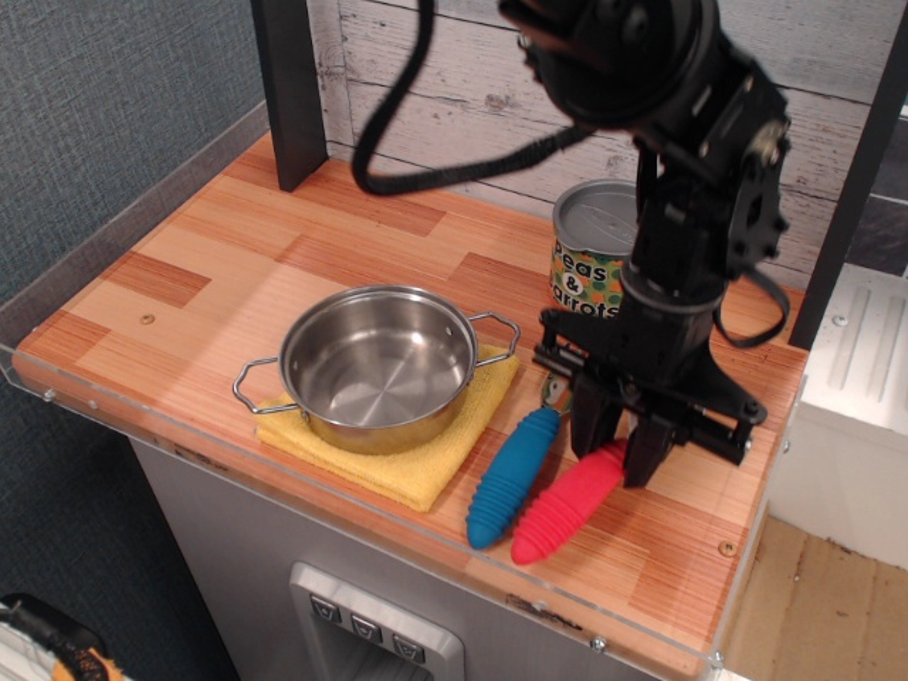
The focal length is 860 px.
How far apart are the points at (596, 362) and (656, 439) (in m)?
0.041
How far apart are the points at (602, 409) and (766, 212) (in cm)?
11.4
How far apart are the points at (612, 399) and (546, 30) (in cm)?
21.0
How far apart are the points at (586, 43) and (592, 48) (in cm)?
0.3
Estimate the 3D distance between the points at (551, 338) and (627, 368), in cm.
4.3
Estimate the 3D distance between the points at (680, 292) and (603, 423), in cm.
9.1
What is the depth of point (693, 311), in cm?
32.0
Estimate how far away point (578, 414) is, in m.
0.385
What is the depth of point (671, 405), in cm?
36.1
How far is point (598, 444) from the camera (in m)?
0.400
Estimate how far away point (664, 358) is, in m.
0.343
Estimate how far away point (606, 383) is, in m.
0.377
